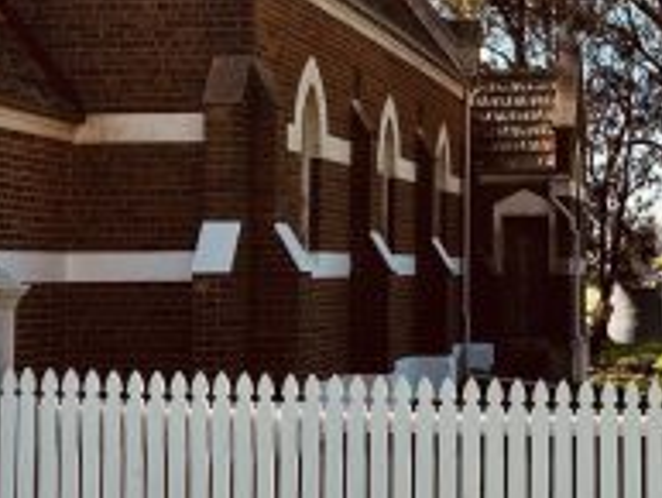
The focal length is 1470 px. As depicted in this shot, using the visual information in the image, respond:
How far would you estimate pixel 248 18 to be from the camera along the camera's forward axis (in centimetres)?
1598

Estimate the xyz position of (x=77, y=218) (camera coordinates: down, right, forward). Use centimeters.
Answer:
(-34, -268, 1653)

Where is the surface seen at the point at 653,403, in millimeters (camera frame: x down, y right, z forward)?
(849, 1749, 7921)

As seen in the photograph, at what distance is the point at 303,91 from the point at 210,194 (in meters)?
2.67

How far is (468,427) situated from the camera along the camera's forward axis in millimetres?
8215

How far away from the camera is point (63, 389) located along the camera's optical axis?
9.19 meters

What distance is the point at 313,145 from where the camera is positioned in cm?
1814

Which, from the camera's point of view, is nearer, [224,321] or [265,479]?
[265,479]

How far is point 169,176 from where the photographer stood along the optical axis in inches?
644

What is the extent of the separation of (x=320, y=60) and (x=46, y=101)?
3.99m

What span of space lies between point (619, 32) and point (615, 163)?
7.51m

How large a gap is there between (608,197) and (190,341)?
3248cm

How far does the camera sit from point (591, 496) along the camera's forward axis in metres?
7.96

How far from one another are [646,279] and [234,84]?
36.6m

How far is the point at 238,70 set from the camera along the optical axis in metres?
15.6

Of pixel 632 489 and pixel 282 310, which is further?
pixel 282 310

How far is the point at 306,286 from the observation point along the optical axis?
622 inches

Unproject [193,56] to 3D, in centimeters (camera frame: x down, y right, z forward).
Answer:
(-207, -145, 1624)

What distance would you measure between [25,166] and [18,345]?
180cm

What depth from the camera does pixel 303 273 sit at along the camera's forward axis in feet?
51.1
